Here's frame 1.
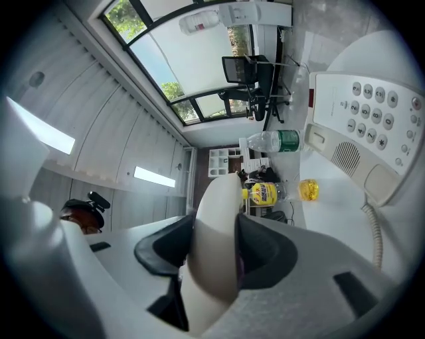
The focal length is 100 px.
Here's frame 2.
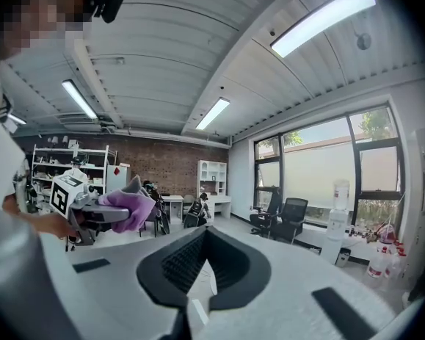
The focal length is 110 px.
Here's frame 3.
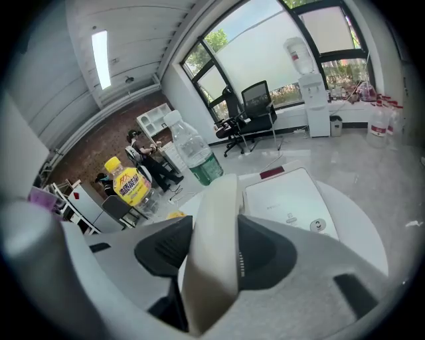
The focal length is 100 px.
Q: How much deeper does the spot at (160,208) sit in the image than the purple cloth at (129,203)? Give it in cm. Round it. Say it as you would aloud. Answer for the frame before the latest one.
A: One hundred eighty-six centimetres.
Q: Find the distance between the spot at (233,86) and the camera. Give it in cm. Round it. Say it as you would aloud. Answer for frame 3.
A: One hundred eighty-two centimetres.
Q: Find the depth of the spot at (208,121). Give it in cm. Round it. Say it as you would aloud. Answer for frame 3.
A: Two hundred sixty-five centimetres.
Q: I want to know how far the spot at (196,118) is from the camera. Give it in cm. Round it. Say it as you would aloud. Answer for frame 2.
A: Two hundred seventy-nine centimetres.
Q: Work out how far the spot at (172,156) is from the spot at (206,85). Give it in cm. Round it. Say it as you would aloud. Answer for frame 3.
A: Two hundred twelve centimetres.
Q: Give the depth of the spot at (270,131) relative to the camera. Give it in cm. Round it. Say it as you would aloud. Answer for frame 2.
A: Two hundred sixty-eight centimetres.
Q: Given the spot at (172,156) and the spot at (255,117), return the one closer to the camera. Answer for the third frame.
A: The spot at (255,117).
